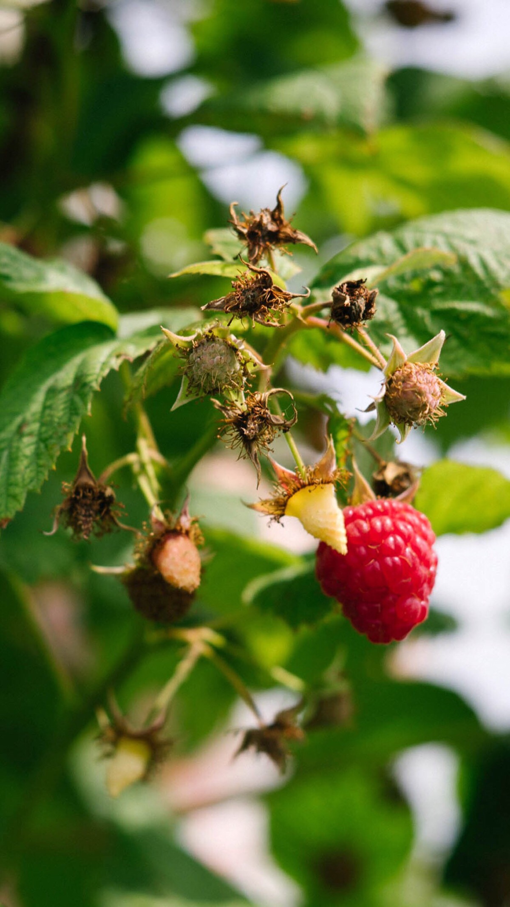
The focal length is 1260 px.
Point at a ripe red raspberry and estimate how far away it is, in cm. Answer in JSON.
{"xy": [381, 569], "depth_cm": 20.4}
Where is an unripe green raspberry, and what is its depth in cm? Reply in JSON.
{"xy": [414, 394], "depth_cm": 18.9}
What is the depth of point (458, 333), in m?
0.221
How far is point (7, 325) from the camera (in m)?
0.301
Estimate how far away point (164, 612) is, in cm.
21.2
